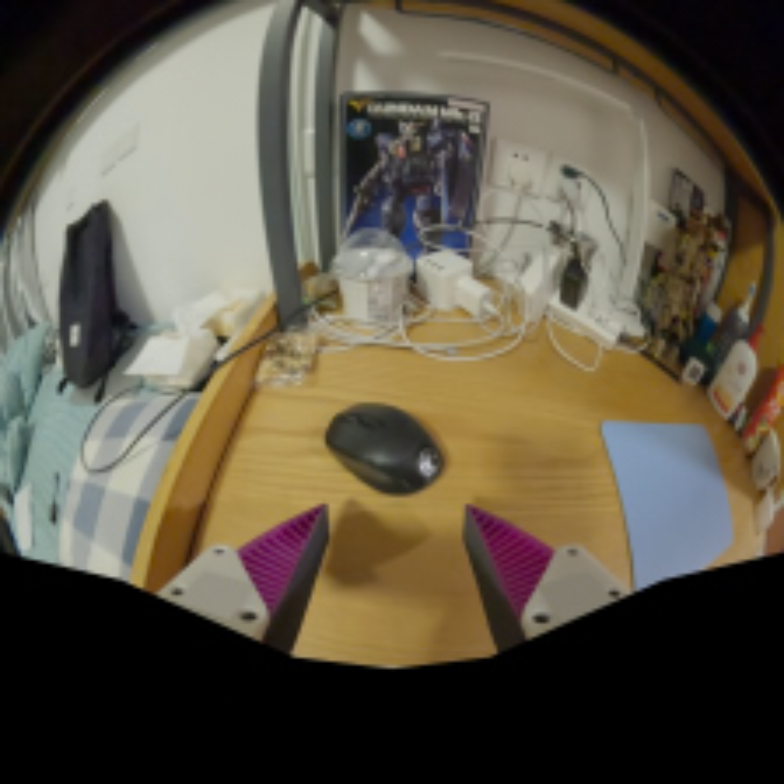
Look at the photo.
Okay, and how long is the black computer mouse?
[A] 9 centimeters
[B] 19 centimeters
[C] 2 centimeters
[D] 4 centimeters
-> A
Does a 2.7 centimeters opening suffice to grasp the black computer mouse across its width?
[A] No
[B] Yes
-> A
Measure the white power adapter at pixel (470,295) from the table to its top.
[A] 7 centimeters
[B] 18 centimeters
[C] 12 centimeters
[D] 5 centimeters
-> D
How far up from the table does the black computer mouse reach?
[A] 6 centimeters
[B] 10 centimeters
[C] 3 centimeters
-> C
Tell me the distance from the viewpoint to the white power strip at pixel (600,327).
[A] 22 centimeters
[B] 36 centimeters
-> B
